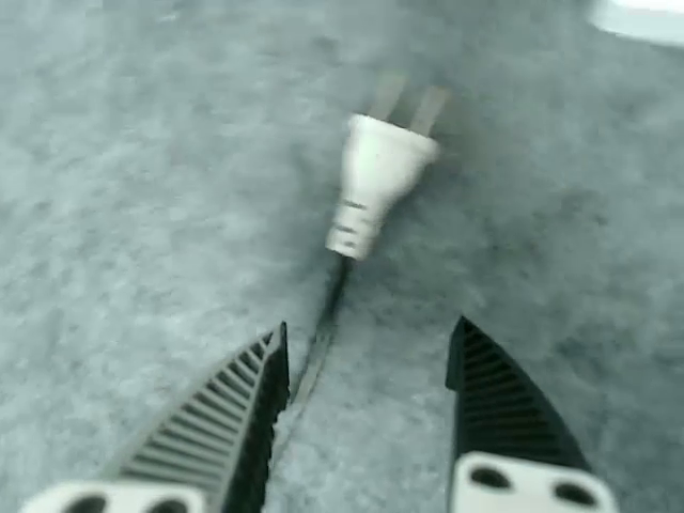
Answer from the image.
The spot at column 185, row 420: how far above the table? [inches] approx. 2.5 in
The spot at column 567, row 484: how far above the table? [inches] approx. 2.7 in
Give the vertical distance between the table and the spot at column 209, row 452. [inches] approx. 2.7 in
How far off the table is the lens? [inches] approx. 5.7 in
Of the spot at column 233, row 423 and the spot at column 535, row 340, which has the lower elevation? the spot at column 535, row 340
